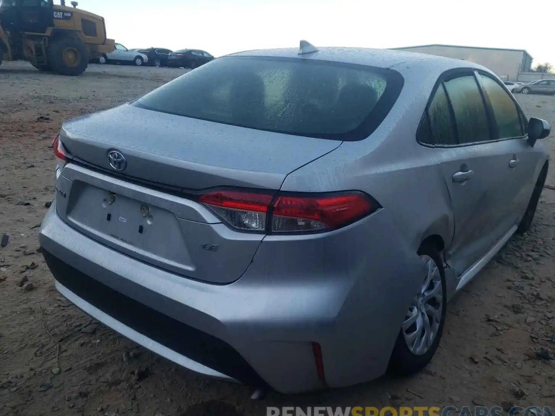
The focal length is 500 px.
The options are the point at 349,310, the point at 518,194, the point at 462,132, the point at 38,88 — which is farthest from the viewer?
the point at 38,88

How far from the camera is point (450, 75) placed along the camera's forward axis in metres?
2.84

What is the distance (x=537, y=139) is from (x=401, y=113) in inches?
91.4

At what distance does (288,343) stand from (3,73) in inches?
724

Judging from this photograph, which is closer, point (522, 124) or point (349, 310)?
point (349, 310)

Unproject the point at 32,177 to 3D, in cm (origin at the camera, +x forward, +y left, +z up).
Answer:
(542, 268, 33)

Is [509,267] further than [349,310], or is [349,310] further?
[509,267]

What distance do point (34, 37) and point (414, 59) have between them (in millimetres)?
16978

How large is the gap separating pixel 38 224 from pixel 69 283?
2059 millimetres

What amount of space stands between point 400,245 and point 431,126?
74cm

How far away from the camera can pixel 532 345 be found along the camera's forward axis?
282 cm

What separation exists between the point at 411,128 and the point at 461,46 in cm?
5036

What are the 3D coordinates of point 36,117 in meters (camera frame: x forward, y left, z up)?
(9.05, 4.38, 1.64)

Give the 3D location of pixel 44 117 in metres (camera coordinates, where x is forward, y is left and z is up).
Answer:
(9.08, 4.25, 1.65)

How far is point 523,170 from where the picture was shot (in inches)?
145

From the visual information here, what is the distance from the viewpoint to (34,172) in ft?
18.4

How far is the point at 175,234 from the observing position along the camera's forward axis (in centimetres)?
187

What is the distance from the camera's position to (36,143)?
23.2 feet

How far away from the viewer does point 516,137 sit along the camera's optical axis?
3606 millimetres

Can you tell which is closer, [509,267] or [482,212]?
[482,212]

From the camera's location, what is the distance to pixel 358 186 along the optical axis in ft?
6.13

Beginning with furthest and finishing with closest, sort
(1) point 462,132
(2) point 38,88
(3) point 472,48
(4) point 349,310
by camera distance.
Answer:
1. (3) point 472,48
2. (2) point 38,88
3. (1) point 462,132
4. (4) point 349,310

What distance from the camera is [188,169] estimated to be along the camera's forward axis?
5.94 ft
